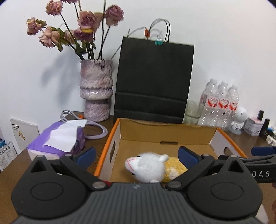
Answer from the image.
Distance, the cardboard box @ (168, 131) to the plush toy @ (146, 166) (cm)? Reply in plain English. Answer: That's roughly 23.0 centimeters.
Estimate depth: the spot at pixel (167, 176). Give it in cm. Reply in plain English. Answer: It's roughly 21.4 centimeters from the lens.
The plush toy @ (146, 166) and the purple tissue pack @ (57, 140): how much farther off is the second one (cm)? Reply in plain English. Answer: Around 6.1 centimeters, I think.
Distance from camera: which is greater, the cardboard box @ (168, 131) or the spot at pixel (109, 171)? Reply in plain English. Answer: The cardboard box @ (168, 131) is farther.
How much distance separates the camera from the spot at pixel (38, 90) (cm)? Reply in plain English. Answer: Around 59.2 centimeters.
checking depth order, the spot at pixel (136, 162) or the spot at pixel (185, 67) nearer the camera? Reply in plain English. Answer: The spot at pixel (136, 162) is in front.
